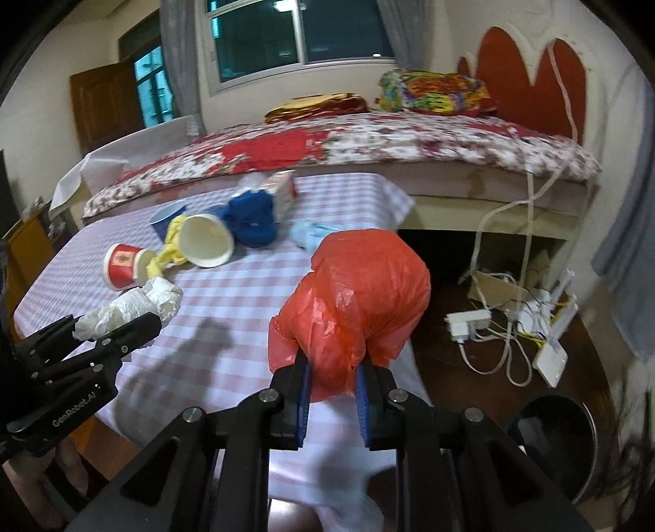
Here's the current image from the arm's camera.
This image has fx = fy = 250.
Q: How much further away from here is the power strip at (471, 323) than the balled red plastic bag at (355, 294) in cm?
A: 52.8 centimeters
Q: Tell which is farther away: the bed at (369, 143) or the spot at pixel (414, 397).
A: the bed at (369, 143)
Q: Which is farther out, the spot at pixel (496, 185) or the spot at pixel (233, 201)?
A: the spot at pixel (496, 185)
